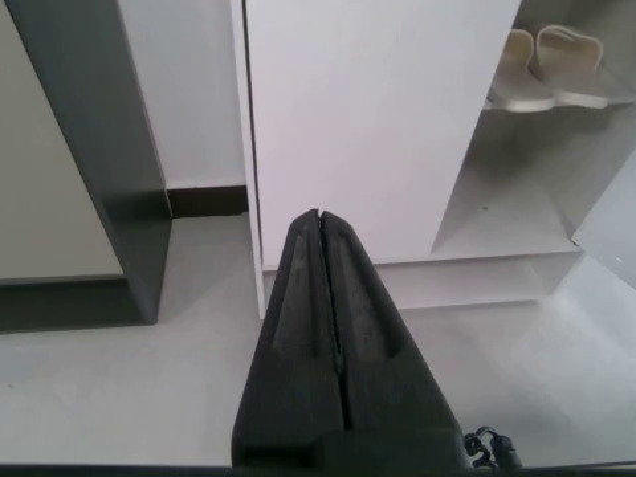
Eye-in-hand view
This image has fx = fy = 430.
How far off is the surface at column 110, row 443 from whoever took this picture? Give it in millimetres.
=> 585
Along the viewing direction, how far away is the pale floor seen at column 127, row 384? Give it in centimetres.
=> 64
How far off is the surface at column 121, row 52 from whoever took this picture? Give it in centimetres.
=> 59
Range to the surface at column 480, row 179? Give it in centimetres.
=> 78
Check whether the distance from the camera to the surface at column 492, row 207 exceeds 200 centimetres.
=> no
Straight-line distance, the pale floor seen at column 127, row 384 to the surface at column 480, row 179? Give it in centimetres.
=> 67
